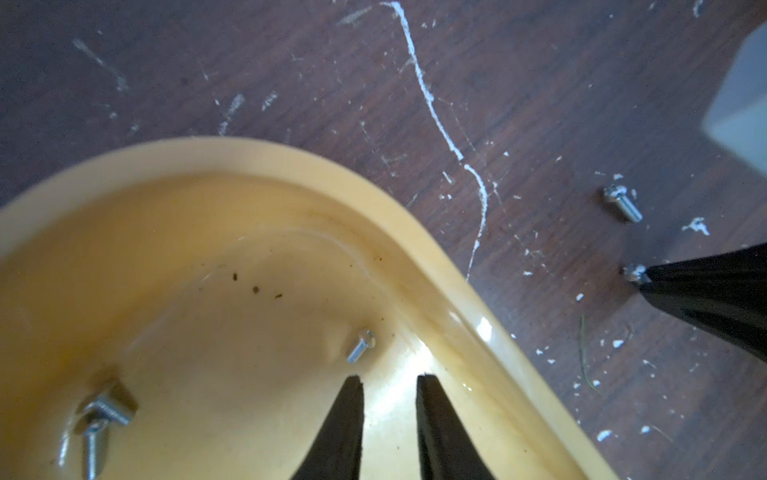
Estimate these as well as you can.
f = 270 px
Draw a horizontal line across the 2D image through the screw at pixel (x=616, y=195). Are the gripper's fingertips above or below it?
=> below
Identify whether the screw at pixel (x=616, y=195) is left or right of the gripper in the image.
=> right
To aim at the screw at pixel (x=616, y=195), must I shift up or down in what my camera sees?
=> up
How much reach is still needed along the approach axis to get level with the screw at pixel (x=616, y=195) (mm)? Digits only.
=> 60
